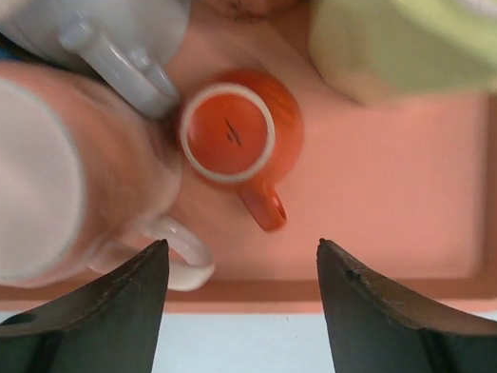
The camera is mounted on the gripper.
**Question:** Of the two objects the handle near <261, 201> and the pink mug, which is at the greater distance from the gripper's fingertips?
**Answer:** The pink mug

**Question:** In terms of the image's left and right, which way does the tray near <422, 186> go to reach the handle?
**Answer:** Left

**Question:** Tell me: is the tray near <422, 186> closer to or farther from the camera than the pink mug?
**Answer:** Farther

